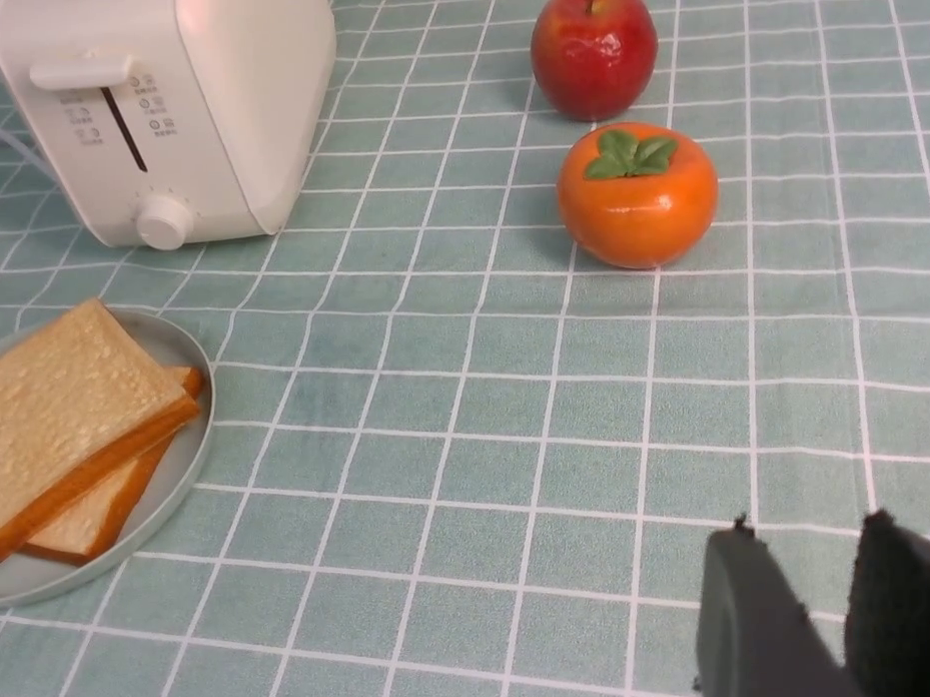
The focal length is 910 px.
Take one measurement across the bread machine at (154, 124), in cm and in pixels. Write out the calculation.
Physical size ≈ 17.4 cm
Edges: (27, 124), (315, 124)
Size in the image = 315 − 27 = 288 px
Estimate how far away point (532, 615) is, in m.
0.381
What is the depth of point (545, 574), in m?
0.393
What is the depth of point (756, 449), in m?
0.414
